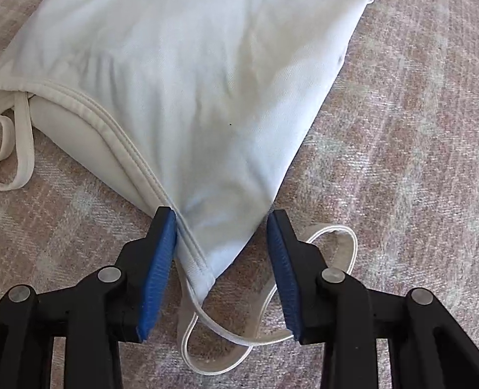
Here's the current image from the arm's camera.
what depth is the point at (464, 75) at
around 15 cm
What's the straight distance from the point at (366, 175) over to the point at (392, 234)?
around 3 cm
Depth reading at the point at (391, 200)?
around 13 cm
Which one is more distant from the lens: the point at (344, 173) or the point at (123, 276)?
the point at (344, 173)
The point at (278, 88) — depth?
around 13 cm
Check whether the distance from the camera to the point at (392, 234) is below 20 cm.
yes
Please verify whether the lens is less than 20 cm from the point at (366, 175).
yes
